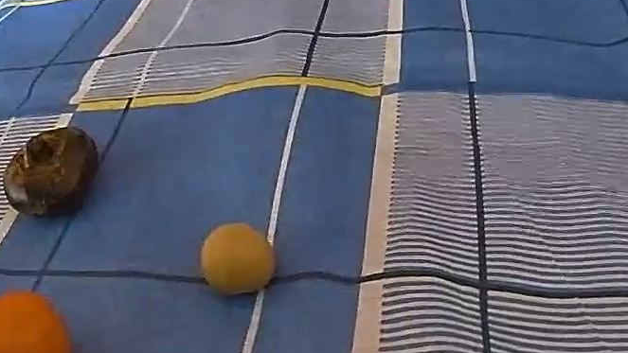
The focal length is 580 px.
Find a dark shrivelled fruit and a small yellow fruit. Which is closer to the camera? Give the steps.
Dark shrivelled fruit: pixel (48, 178), depth ≈ 23.0 cm
Small yellow fruit: pixel (238, 259), depth ≈ 19.0 cm
Comparison: 19.0 < 23.0
Answer: small yellow fruit
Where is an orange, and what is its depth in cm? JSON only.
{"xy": [11, 349], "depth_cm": 16.8}
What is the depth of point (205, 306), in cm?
19.8
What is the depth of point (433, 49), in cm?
27.0
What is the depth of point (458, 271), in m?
0.188
